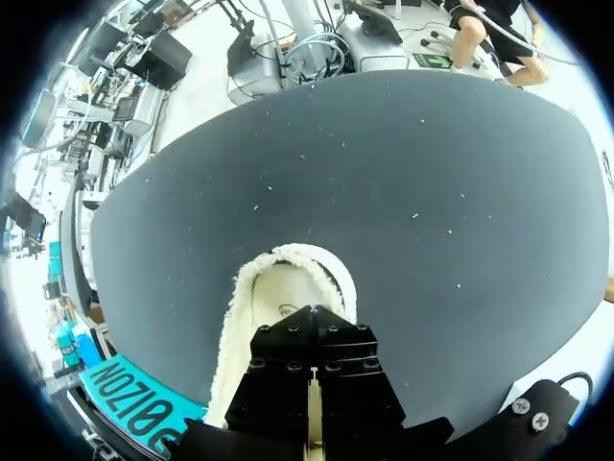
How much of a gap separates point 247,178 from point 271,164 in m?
0.02

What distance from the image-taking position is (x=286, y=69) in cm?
61.1

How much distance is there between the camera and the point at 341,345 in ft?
0.24

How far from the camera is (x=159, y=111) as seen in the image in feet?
3.68

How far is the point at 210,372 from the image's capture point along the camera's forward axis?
175 millimetres

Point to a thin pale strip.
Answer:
(312, 423)

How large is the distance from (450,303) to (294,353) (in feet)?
0.41

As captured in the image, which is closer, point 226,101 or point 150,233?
point 150,233

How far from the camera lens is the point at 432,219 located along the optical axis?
0.420 ft

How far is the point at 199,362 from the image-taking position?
0.18 meters

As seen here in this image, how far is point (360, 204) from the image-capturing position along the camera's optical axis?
13.9 centimetres

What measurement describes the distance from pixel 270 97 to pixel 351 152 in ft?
0.32

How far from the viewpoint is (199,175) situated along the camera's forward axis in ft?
0.56

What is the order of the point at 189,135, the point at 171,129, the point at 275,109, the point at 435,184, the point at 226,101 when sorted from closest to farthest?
the point at 435,184
the point at 275,109
the point at 189,135
the point at 226,101
the point at 171,129

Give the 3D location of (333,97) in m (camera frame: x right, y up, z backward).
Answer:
(0.017, 0.117, -0.141)

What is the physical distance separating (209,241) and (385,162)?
0.526 feet

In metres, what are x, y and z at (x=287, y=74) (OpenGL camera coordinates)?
(-0.108, 0.676, -0.643)

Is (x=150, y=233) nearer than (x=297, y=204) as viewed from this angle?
No
